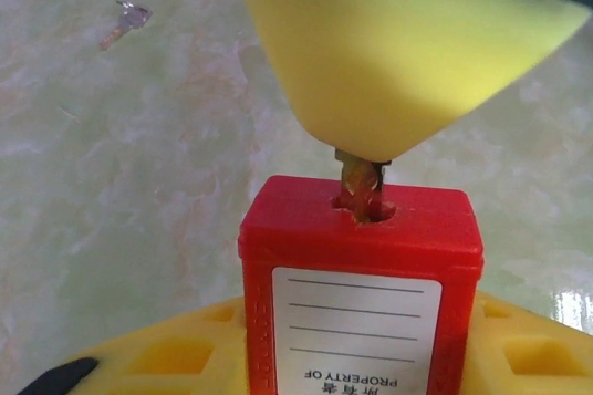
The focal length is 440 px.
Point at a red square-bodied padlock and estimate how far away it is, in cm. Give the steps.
Position in the image: (360, 307)
Edges: (246, 296), (474, 296)
Apparent span = 474 − 246 = 228 px
Physical span ≈ 3.6 cm
Depth = focal length × physical span / apparent span = 440 × 3.6 / 228 = 6.9 cm
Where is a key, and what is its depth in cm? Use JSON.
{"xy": [133, 18], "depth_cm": 36.7}
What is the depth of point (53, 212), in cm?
27.3
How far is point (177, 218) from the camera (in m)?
0.27
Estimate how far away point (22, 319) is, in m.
0.24
